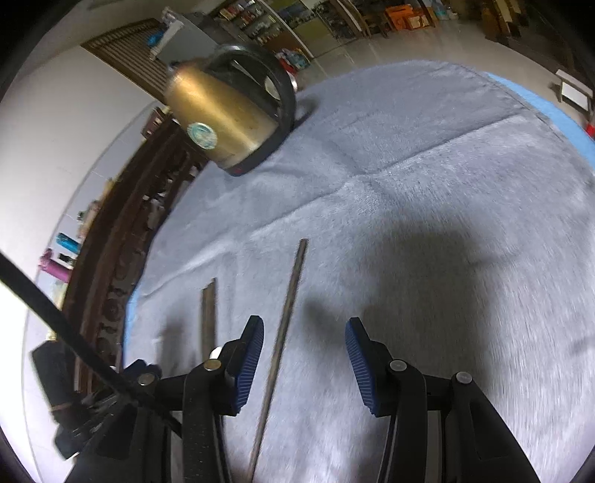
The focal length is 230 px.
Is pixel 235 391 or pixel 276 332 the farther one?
pixel 276 332

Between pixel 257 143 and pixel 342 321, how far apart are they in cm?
27.8

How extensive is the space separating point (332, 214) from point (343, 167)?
2.31 inches

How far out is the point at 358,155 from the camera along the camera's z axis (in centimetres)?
21.2

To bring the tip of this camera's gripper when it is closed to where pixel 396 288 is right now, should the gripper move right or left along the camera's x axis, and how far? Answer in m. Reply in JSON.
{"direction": "right", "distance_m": 0.061}

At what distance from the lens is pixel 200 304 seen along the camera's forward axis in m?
0.27

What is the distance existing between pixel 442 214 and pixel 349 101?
0.25 meters

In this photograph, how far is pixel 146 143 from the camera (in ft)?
1.78

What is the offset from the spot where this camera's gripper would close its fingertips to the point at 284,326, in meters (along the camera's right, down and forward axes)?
(-0.015, 0.016, 0.050)

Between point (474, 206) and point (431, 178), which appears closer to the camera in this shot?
point (474, 206)

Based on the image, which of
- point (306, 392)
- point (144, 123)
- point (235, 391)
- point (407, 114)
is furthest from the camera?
point (144, 123)

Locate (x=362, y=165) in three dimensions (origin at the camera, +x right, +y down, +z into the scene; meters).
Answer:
(0.059, -0.094, 0.202)

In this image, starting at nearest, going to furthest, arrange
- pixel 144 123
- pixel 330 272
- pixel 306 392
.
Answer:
pixel 306 392 < pixel 330 272 < pixel 144 123

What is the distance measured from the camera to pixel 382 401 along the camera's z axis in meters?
0.07

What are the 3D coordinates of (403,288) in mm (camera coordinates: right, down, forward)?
(65, 17, 137)

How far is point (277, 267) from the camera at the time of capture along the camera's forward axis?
211 millimetres

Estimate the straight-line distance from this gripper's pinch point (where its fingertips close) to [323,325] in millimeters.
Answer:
35

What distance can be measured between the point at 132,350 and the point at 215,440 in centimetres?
49.1

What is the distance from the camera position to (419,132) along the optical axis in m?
0.18

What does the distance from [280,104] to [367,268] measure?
0.28 meters

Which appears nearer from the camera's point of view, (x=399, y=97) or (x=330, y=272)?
(x=330, y=272)

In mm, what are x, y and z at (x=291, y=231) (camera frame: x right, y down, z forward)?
(-10, -30, 220)

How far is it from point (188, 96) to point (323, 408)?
1.288ft

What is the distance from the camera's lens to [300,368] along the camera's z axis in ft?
0.51

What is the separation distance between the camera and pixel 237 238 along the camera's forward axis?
273mm

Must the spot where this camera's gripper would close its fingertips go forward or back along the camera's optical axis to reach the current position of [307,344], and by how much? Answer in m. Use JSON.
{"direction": "forward", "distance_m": 0.031}

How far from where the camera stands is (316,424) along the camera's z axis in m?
0.13
